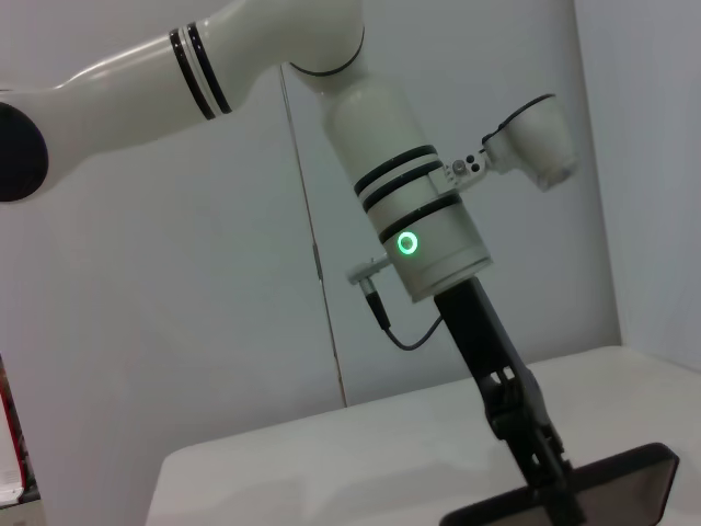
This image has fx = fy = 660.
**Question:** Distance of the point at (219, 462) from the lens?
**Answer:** Roughly 70.6 cm.

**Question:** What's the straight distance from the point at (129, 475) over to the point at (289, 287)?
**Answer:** Around 30.0 cm, point to point.

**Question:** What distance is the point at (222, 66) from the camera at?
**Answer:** It's about 37.6 cm away.

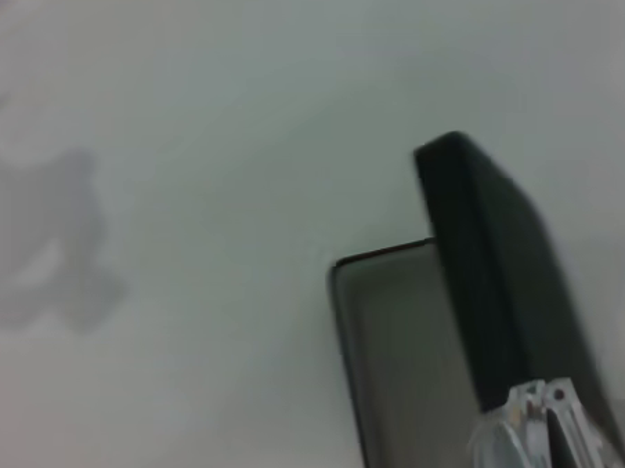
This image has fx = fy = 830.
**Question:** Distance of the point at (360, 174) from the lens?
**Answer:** Roughly 33.9 cm.

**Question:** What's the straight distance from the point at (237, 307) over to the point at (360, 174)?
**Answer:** Around 7.3 cm, point to point.

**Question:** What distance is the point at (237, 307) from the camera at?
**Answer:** It's about 32.1 cm away.

